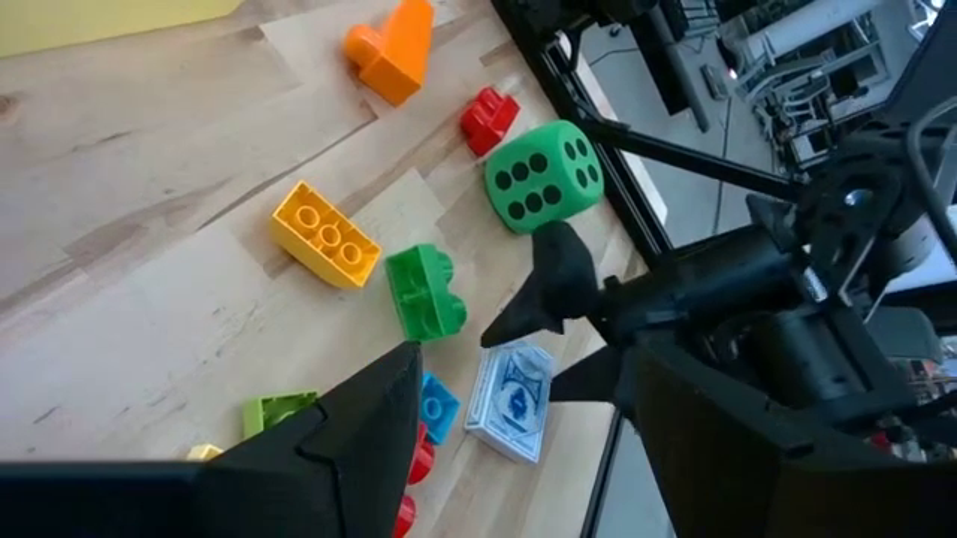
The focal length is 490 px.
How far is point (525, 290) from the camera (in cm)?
34.7
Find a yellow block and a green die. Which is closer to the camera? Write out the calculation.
Yellow block: at (314, 230), depth ≈ 27.8 cm
Green die: at (543, 171), depth ≈ 40.4 cm
Comparison: 27.8 < 40.4
Answer: yellow block
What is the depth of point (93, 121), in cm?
22.5
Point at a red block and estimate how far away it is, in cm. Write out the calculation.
Pixel: (489, 114)
Opposite edges: (467, 108), (504, 133)
Size in pixels = sqrt((504 - 467)^2 + (133 - 108)^2) = 45 px
Real size ≈ 3.9 cm
Distance = focal length * real size / size in pixels = 490 * 3.9 / 45 = 42.5 cm
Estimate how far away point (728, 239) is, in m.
0.30
